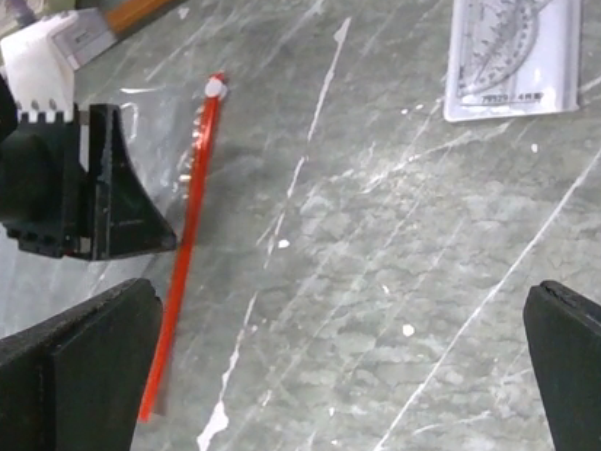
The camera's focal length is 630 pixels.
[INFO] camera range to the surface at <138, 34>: 59.7 cm
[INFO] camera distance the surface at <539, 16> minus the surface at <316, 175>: -6.0 cm
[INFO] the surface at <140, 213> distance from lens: 45.0 cm
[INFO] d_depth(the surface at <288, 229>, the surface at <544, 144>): 8.3 cm
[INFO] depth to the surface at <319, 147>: 44.7 cm
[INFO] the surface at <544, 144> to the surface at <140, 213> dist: 27.2 cm
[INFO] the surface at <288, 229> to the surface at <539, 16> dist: 21.4 cm
